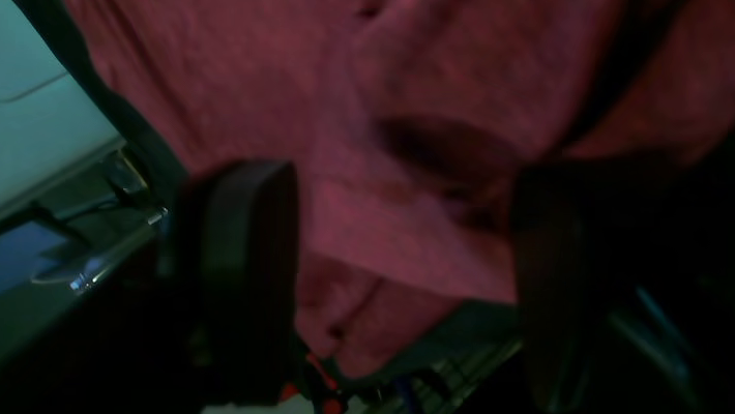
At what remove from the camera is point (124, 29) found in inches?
13.98

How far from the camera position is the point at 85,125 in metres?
0.70

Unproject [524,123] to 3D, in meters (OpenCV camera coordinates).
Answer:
(0.032, -0.016, 0.114)

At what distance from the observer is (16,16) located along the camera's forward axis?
2.320ft

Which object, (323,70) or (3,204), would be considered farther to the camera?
(3,204)

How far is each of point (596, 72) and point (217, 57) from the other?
0.21m

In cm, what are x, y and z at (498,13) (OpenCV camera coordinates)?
(2.4, -3.4, 10.3)

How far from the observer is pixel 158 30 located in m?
0.32

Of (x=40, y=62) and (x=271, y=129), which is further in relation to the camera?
(x=40, y=62)

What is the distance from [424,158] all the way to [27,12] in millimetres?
614

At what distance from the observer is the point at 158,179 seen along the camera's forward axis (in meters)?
0.78

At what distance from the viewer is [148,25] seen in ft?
1.08

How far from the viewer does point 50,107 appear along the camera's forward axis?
0.70 metres

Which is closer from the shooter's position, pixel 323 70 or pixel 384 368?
pixel 323 70

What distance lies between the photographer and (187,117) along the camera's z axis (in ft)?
1.29

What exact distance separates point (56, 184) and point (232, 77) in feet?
1.72

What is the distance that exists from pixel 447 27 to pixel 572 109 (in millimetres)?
29

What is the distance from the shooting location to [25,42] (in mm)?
705

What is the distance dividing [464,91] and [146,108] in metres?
0.44

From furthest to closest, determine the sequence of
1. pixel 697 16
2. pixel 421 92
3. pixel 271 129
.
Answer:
pixel 271 129, pixel 421 92, pixel 697 16

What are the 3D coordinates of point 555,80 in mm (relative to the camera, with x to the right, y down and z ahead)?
(34, -23, 102)

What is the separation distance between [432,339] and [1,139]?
2.044 ft

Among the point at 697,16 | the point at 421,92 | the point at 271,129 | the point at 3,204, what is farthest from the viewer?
the point at 3,204
